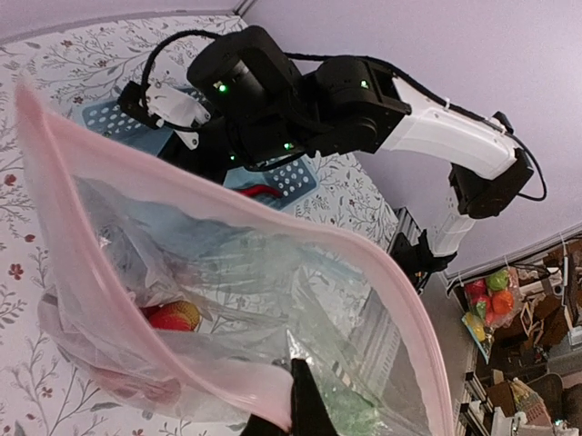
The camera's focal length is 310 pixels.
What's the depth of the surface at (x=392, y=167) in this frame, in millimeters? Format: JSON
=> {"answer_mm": 803}
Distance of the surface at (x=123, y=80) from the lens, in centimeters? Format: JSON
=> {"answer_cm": 40}
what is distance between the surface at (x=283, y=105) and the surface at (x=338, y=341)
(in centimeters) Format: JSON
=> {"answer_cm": 39}
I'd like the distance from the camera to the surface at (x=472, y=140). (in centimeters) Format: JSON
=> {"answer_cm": 27}
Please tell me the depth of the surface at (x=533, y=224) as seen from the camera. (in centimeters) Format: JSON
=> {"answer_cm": 66}
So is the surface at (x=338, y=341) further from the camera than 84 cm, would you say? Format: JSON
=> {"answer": false}
